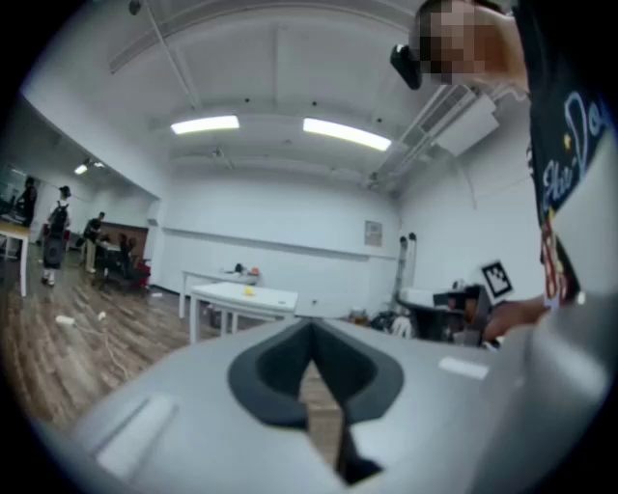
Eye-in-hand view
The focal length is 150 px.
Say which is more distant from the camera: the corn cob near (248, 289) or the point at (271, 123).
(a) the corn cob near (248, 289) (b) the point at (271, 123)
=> b
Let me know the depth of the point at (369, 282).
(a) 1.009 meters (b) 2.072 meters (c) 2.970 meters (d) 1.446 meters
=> c
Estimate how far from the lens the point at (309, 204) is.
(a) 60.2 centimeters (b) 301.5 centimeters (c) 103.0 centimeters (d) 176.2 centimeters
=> b
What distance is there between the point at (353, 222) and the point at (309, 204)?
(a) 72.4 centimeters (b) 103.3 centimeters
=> b
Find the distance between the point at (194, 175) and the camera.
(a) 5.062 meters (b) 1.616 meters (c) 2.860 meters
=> c
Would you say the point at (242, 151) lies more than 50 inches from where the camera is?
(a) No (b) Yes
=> b
